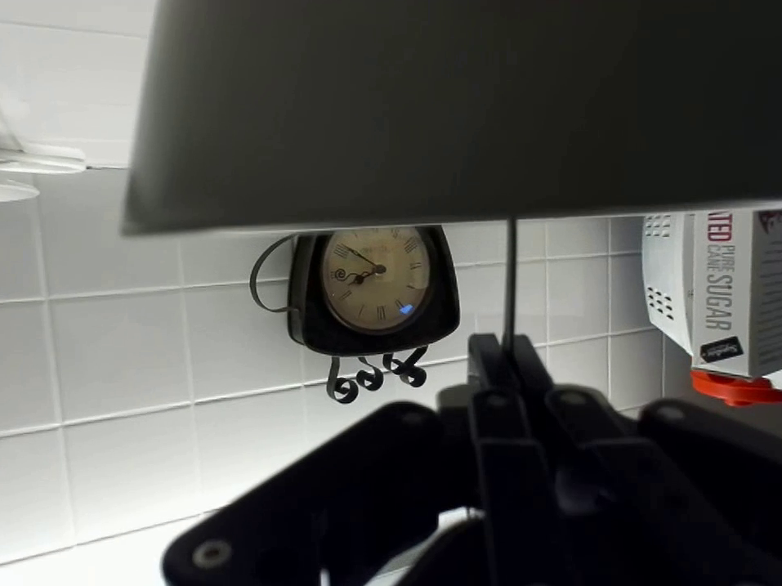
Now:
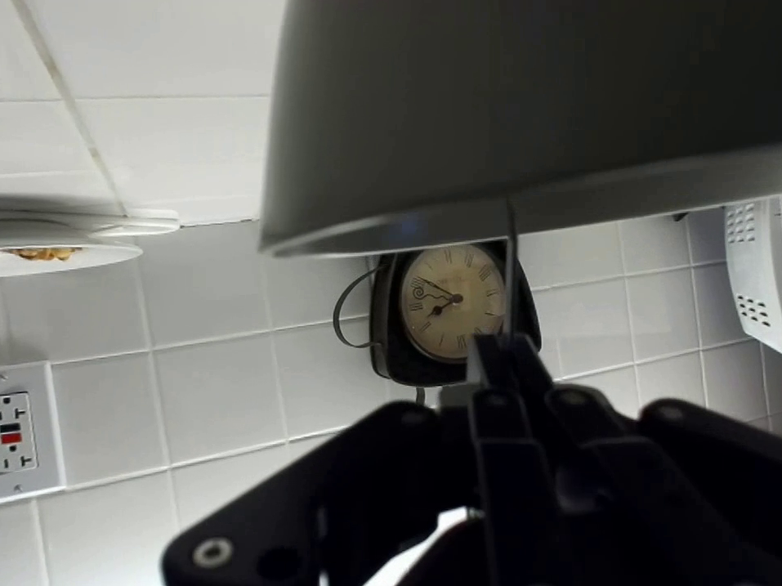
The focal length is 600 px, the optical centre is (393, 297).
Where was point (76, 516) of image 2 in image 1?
out of view
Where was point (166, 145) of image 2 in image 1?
[61, 81]
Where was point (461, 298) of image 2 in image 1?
[384, 269]
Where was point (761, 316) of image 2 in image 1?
[667, 309]
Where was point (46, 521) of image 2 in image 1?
out of view
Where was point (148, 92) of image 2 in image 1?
[32, 20]
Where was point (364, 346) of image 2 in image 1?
[281, 310]
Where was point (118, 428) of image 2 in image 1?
[5, 380]
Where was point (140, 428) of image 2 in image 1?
[30, 382]
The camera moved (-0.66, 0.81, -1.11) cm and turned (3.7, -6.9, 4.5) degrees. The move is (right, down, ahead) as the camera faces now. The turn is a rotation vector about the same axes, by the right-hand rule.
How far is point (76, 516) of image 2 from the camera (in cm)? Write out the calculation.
Same point in image 1: out of view, so can't triangulate
Depth by eye ~ 53.4 cm
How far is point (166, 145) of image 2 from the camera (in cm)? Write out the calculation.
Same point in image 1: (61, 81)
Lens distortion: small
Corrected for the turn = (61, 81) rotated by (-3.7, 6.9, -4.5) degrees = (142, 156)
Parallax in x = 142 - 166 = -24 px
Pixels from centre = 142 - 393 = -251 px
Depth = (focal length * move right - pixels from centre * move ahead) / parallax = (600 * (-0.66) - (-251) * (-1.11)) / (-24) = (-396 - 278.61) / (-24) = -674.61 / (-24) = 28.1 cm
